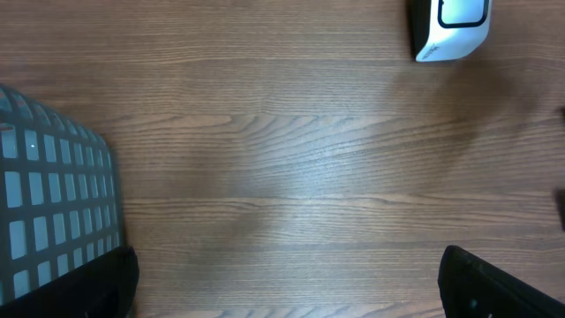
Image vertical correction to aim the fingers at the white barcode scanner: Up
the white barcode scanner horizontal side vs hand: Right
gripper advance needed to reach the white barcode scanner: 14.5 inches
